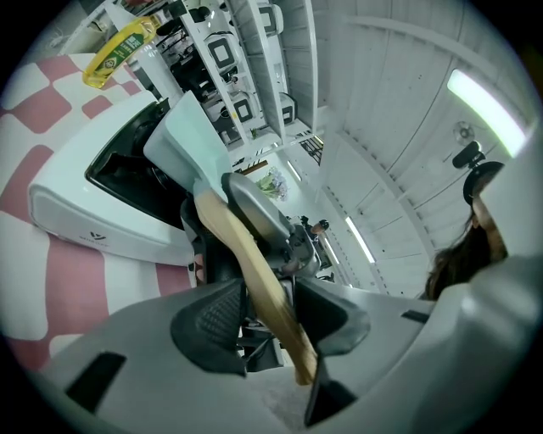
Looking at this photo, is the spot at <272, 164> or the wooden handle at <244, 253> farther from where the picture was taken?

The spot at <272, 164>

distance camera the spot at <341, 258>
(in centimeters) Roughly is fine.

469 cm

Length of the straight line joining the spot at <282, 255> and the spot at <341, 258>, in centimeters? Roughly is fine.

562 cm

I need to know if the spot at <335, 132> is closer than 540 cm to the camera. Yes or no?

Yes

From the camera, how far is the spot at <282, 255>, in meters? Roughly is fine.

0.13 m

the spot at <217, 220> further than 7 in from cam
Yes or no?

No

